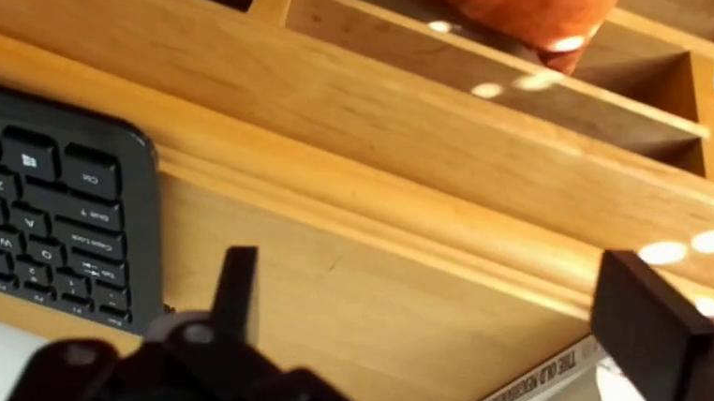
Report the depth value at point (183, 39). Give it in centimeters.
Roughly 27.3 cm from the viewpoint.
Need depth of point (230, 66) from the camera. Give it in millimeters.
That's 278 mm.
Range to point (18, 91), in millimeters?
Somewhere near 231 mm.
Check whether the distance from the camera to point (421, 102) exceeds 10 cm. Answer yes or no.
yes
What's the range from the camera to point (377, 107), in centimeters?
Estimated at 28.2 cm.
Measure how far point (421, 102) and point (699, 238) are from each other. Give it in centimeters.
I'd say 13.2 cm.
